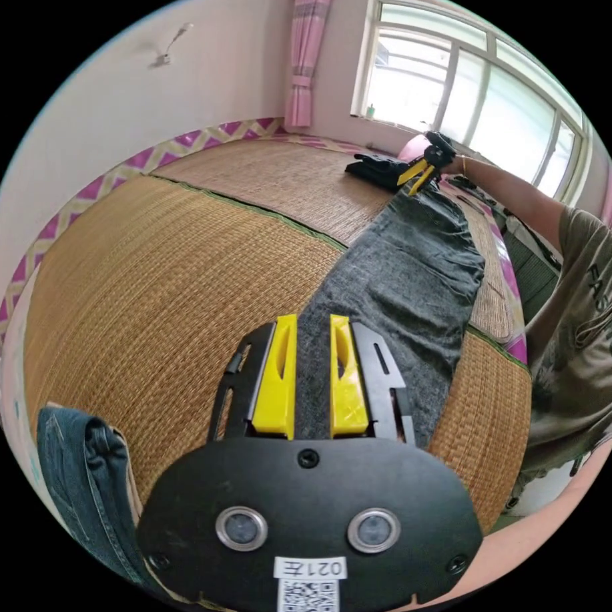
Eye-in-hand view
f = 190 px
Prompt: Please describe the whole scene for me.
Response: This is a fisheye view of a bright room where woven straw matting covers a broad flat surface beside a window with a pink curtain. Dark grey trousers are stretched across the matting between two grippers with yellow jaws, and a person in a dark T-shirt stands on the right. Folded blue denim lies at the lower left, and a purple and white zigzag border runs along the base of the wall.

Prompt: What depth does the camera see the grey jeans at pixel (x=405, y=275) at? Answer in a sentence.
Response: From the lens, the grey jeans at pixel (x=405, y=275) are about 30.7 centimeters away.

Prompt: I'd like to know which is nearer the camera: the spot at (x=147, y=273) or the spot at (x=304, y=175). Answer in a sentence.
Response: Measured from the camera, the closer of the spot at (x=147, y=273) and the spot at (x=304, y=175) is the spot at (x=147, y=273).

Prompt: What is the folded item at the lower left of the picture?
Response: It is a folded piece of blue denim clothing that looks like jeans.

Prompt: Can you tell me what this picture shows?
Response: A person is using hand-held grippers with yellow jaws to handle a pair of dark grey trousers laid out on a woven mat.

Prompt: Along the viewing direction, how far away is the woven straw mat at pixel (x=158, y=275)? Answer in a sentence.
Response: The camera's distance to the woven straw mat at pixel (x=158, y=275) comes out to 28.1 centimeters.

